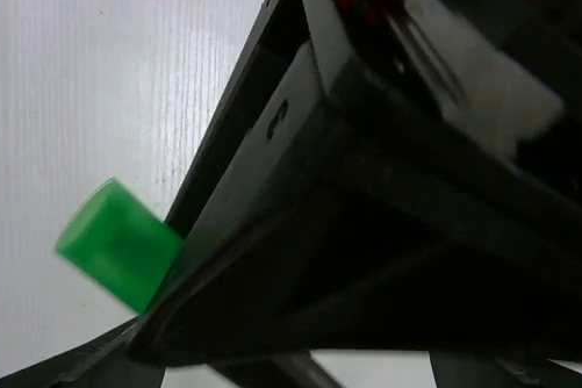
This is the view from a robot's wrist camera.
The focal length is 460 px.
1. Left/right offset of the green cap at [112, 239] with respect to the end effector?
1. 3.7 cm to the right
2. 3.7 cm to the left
2. 3.7 cm to the left
